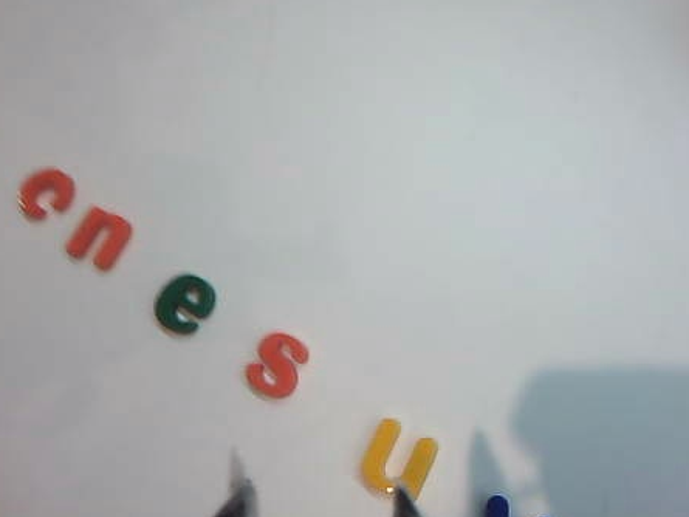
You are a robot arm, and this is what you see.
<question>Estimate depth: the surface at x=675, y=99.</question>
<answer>0.275 m</answer>
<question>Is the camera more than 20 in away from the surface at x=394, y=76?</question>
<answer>no</answer>
